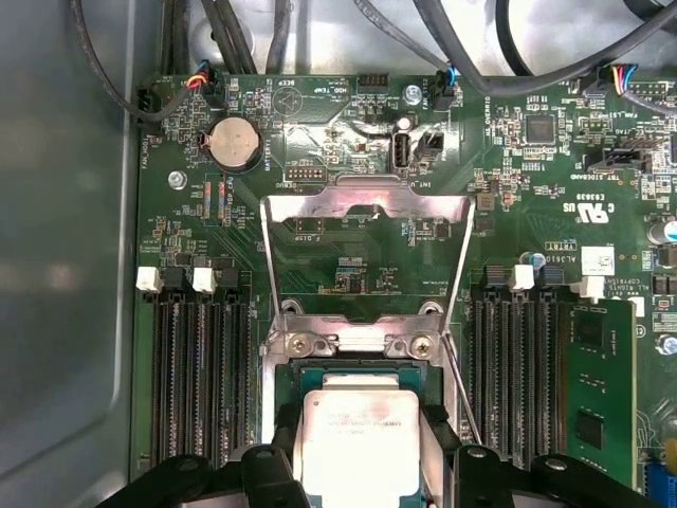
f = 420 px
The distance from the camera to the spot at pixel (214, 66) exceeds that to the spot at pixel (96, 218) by 4.1 centimeters.
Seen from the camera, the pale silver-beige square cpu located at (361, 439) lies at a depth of 15.5 centimeters.
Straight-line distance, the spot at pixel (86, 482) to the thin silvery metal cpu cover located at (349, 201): 13.6 centimeters.
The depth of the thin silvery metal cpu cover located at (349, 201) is 16.4 centimeters.
